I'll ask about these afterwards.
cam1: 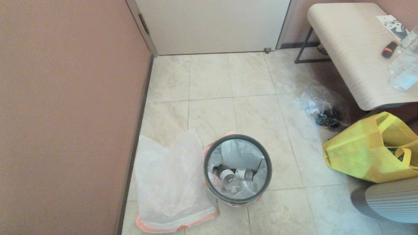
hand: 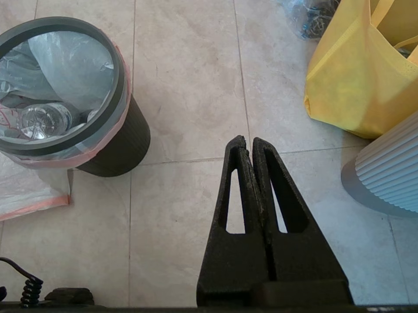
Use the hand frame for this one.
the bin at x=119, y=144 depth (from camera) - 576 millimetres.
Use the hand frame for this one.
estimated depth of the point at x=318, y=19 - 747 millimetres.
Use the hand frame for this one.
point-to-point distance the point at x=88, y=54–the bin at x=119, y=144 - 174 millimetres.
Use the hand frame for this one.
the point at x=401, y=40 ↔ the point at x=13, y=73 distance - 726 millimetres.
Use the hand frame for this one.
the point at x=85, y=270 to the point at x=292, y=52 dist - 771 millimetres.
